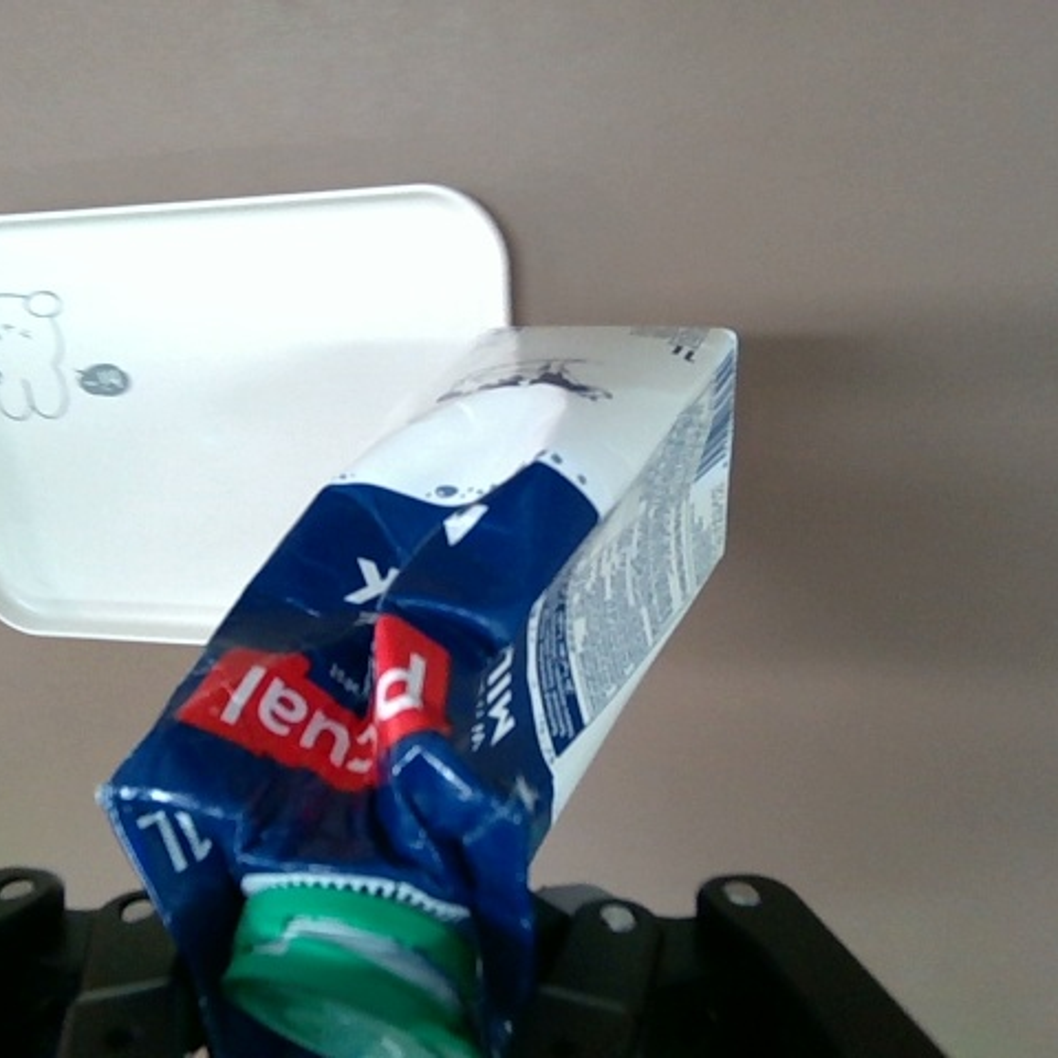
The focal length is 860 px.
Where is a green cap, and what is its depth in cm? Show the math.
Pixel: (353, 975)
Endpoints: (228, 972), (474, 972)
Span in pixels = 474 - 228 = 246 px
Physical span: about 3.0 cm
Distance = focal length * physical span / span in pixels = 860 * 3.0 / 246 = 10.5 cm
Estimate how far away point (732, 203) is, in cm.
33.1
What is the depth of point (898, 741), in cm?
41.0
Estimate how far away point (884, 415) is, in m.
0.351
